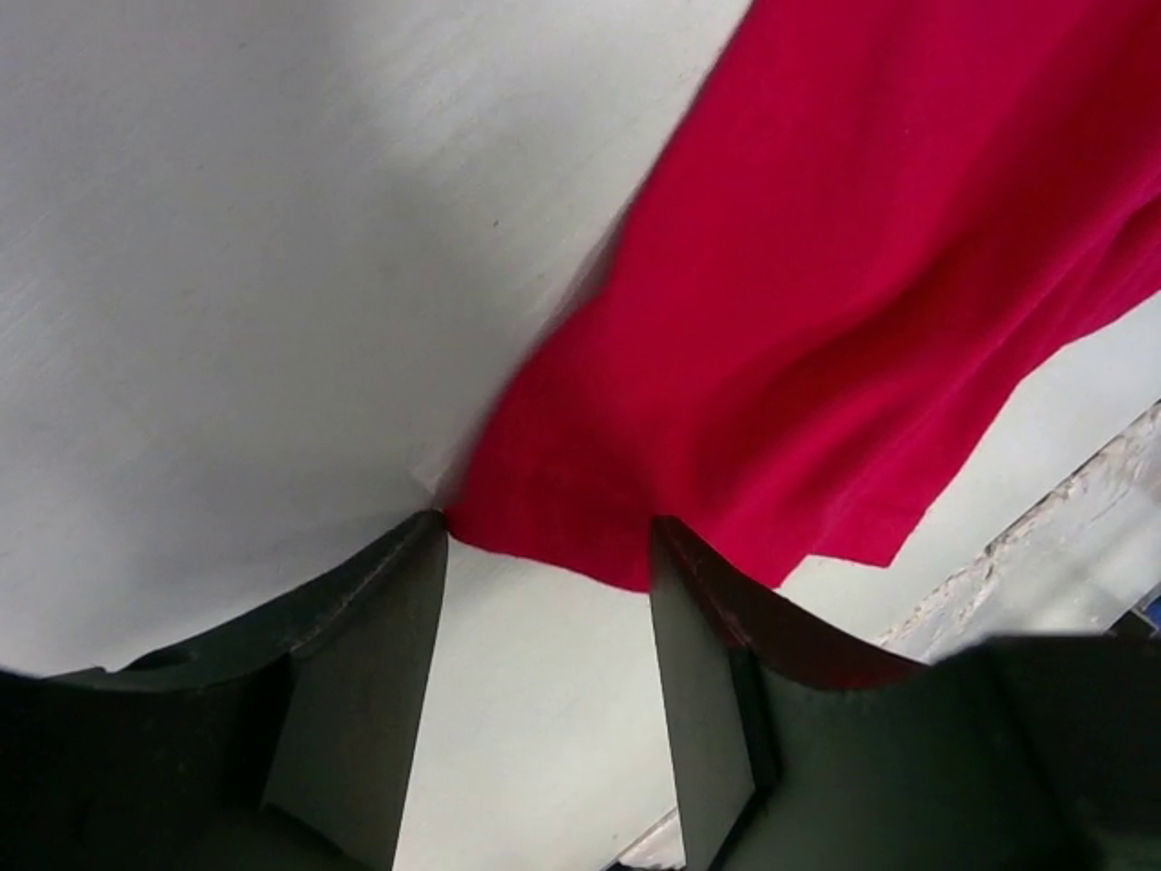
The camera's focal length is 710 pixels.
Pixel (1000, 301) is 2.5 centimetres above the work surface.
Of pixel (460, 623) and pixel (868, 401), pixel (460, 623) is lower.
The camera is 10.1 centimetres above the work surface.
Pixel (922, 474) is 2.0 centimetres above the work surface.
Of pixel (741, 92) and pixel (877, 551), pixel (877, 551) is higher.
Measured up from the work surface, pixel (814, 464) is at 2.0 centimetres.
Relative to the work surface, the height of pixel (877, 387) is 2.2 centimetres.
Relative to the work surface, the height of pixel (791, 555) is 2.4 centimetres.
